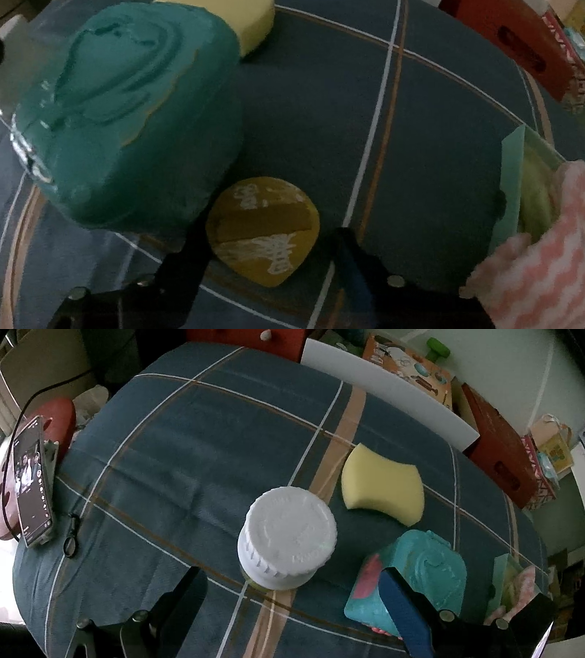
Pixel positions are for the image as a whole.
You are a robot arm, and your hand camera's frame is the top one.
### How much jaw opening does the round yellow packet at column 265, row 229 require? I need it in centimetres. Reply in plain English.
It measures about 4.8 centimetres.

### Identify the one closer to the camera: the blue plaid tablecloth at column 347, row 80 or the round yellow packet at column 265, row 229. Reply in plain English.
The round yellow packet is closer to the camera.

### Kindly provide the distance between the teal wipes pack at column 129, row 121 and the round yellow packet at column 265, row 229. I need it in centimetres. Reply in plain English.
Around 7.4 centimetres, point to point.

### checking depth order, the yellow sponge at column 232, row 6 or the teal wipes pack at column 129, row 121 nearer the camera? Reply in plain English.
the teal wipes pack

